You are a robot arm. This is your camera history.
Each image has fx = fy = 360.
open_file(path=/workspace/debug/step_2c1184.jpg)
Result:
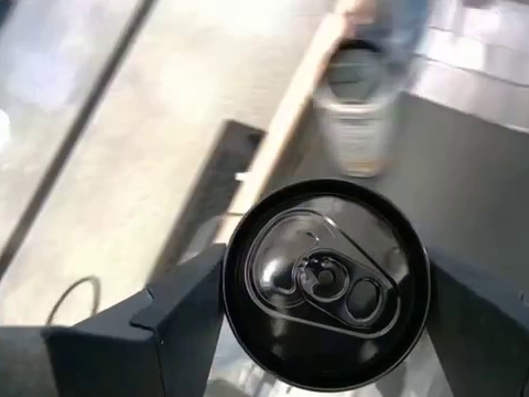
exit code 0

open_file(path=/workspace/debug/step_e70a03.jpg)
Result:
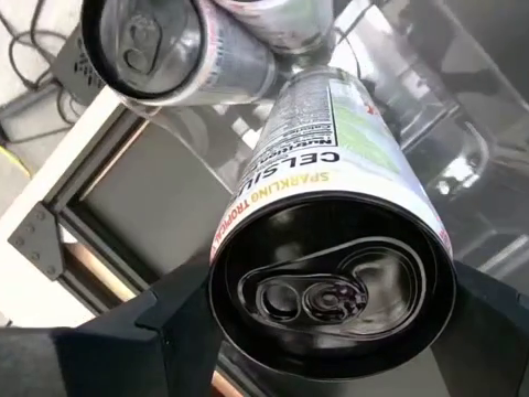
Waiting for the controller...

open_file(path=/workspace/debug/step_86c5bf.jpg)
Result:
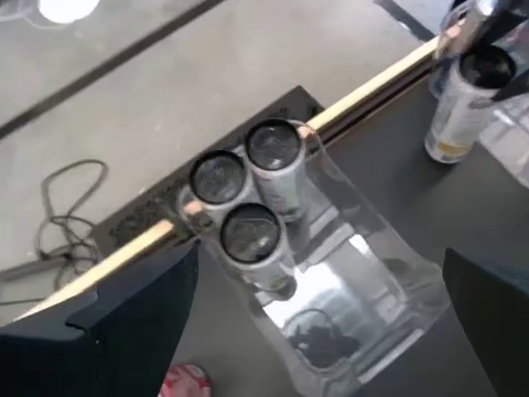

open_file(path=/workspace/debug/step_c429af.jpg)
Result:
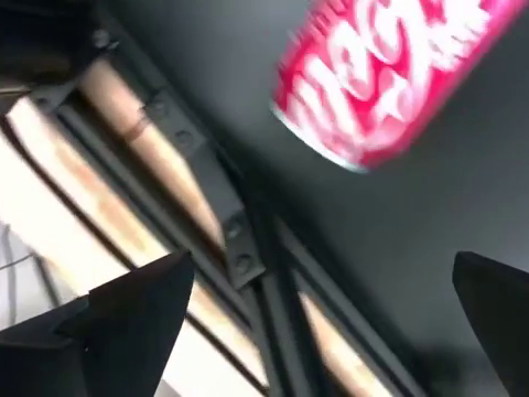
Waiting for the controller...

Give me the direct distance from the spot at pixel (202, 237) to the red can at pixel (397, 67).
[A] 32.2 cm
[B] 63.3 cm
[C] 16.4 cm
[C]

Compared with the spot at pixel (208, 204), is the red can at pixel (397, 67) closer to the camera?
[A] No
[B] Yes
[B]

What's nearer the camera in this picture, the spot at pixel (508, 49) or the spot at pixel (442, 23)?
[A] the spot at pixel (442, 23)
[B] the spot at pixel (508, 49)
[A]

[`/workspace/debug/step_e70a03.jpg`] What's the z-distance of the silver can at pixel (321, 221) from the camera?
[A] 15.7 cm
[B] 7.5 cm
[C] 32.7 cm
[B]

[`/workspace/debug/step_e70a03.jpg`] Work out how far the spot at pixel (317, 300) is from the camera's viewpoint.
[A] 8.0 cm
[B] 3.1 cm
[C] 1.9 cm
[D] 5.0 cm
[A]

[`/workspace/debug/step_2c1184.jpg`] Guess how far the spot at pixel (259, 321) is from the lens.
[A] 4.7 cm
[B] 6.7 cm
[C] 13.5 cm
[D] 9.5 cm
[D]

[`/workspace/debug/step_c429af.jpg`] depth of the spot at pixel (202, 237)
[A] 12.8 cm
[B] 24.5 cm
[B]

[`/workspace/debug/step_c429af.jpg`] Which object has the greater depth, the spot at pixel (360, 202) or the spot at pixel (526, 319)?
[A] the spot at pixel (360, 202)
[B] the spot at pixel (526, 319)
[A]

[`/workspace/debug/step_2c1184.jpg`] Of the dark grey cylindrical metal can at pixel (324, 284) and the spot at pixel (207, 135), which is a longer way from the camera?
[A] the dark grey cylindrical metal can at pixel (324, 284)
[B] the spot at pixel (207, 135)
[B]

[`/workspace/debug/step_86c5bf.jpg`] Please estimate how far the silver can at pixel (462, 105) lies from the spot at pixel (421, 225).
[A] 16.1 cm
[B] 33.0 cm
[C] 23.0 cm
[A]

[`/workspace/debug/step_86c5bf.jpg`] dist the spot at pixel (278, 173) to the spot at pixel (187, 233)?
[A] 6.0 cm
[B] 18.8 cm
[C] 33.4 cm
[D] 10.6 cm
[B]

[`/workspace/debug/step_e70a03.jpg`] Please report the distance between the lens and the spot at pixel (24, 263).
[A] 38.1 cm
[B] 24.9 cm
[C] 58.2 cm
[A]

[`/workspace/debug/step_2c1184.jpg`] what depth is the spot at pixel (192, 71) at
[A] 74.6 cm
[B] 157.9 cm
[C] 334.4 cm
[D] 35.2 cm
[B]

